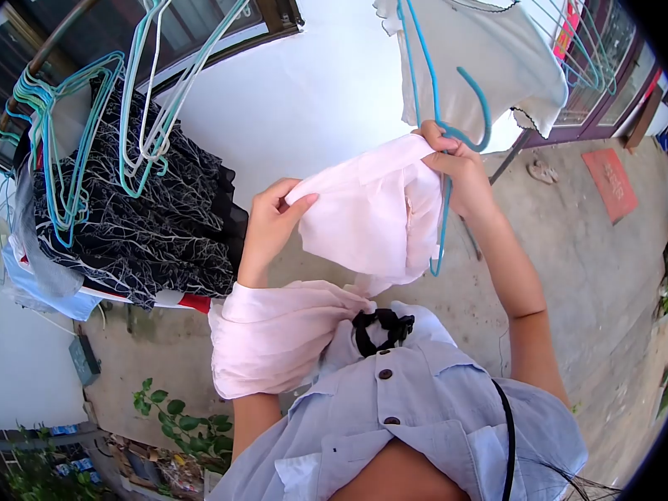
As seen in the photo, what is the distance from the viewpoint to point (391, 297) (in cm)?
128.7

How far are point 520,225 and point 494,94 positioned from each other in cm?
143.2

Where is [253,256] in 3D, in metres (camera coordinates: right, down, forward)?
(-0.089, 0.006, 0.275)

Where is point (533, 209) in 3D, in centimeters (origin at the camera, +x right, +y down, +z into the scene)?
(136.0, -26.9, 133.8)

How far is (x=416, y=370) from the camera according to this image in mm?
240

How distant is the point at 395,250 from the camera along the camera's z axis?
323mm

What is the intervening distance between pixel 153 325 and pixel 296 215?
186.6cm

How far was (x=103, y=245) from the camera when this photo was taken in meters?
0.295

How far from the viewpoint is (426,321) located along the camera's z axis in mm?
466

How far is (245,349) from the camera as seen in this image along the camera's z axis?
0.289 metres

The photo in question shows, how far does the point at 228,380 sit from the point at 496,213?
0.376m

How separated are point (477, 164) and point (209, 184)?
2.418 ft

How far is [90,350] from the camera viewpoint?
4.509 ft

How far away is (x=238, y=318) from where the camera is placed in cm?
28.8

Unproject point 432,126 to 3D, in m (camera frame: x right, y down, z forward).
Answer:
(0.089, -0.108, 0.196)

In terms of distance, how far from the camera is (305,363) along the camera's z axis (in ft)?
1.209
